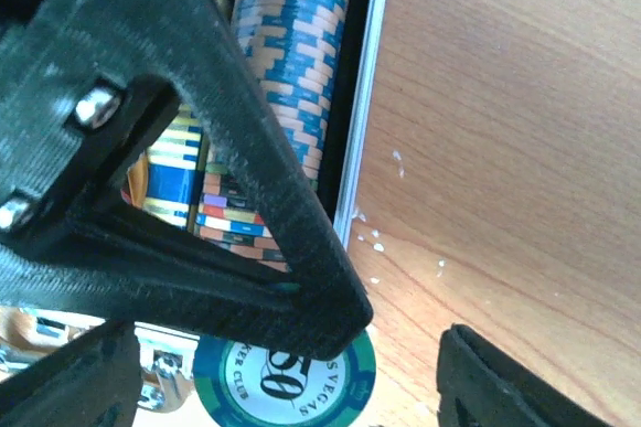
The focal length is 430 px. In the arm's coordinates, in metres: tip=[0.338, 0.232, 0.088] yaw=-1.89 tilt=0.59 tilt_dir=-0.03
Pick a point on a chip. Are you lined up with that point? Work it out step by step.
Chip: pixel (277, 399)
Where the gripper would land: (294, 338)
Error right in the picture: about -0.004 m
Error up in the picture: about -0.014 m
Picture right, in the arm's axes = (cos(yaw), sin(yaw)) = (cos(-1.89), sin(-1.89)) = (-0.314, -0.949)
Picture up, in the arm's axes = (-sin(yaw), cos(yaw)) = (0.949, -0.314)
Move = error right * picture right + error up * picture up = -0.004 * (-0.314, -0.949) + (-0.014) * (0.949, -0.314) = (-0.012, 0.008) m
Target = tip + move = (0.338, 0.232) + (-0.012, 0.008) = (0.326, 0.240) m
Length of the move = sqrt((-0.012)^2 + 0.008^2) = 0.014 m
Lined up (within 0.02 m)? 0.014 < 0.02, so yes
